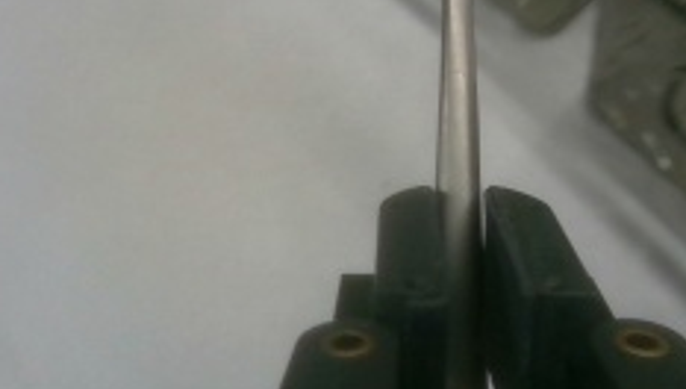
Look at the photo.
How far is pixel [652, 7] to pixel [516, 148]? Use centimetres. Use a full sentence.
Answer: The straight-line distance between pixel [652, 7] and pixel [516, 148] is 7.9 centimetres.
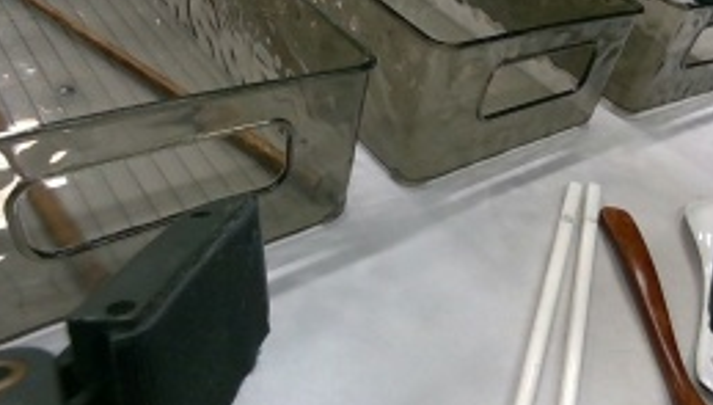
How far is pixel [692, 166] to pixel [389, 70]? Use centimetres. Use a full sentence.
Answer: The straight-line distance between pixel [692, 166] and pixel [389, 70] is 20.2 centimetres.
